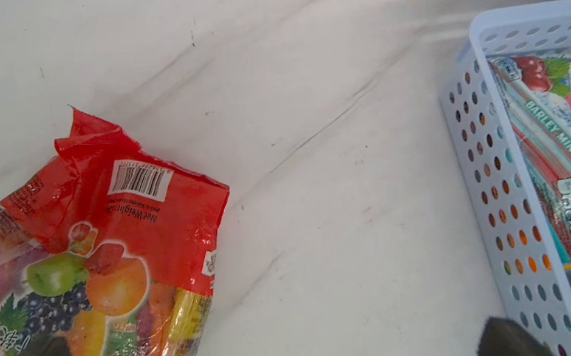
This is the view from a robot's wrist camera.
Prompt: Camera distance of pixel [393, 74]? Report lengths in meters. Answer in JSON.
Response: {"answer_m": 0.343}

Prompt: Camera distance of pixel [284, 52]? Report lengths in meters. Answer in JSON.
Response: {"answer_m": 0.342}

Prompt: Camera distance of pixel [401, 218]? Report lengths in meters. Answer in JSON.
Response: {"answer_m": 0.316}

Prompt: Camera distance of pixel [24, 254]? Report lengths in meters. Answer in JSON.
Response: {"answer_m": 0.240}

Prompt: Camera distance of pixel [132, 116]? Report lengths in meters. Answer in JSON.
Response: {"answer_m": 0.321}

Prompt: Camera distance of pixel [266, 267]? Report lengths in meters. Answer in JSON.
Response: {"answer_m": 0.302}

